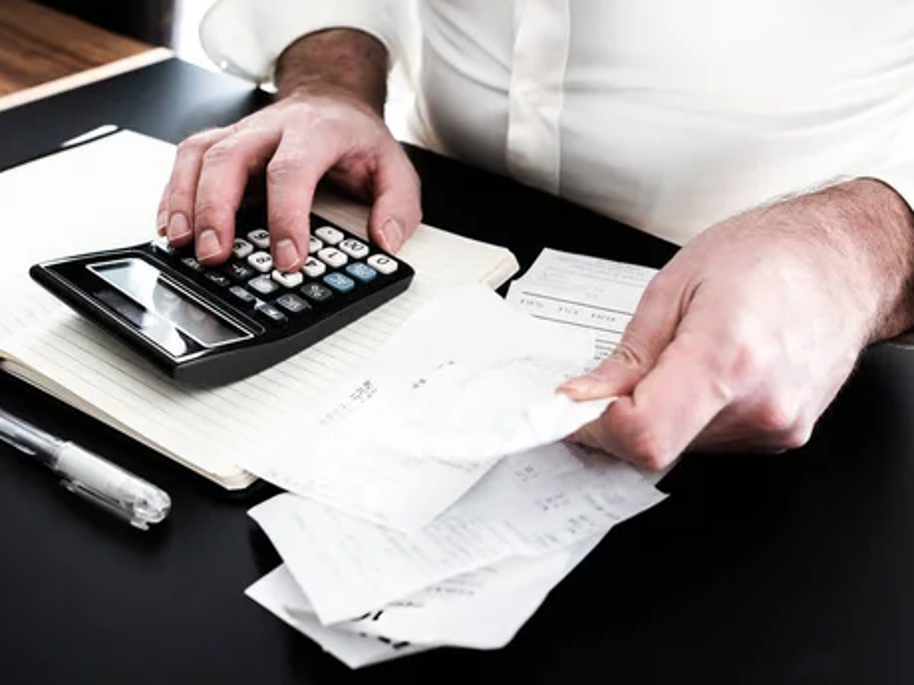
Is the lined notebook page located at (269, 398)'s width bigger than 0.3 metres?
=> no
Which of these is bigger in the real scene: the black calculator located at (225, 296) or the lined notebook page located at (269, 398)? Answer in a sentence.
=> Comparing the real dimensions of the black calculator located at (225, 296) and the lined notebook page located at (269, 398), the bigger is the lined notebook page.
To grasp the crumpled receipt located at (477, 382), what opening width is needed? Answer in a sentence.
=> The real width of the crumpled receipt located at (477, 382) is roughly 0.07 metres.
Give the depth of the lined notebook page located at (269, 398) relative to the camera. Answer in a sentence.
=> The distance from the camera to the lined notebook page located at (269, 398) is 0.82 metres.
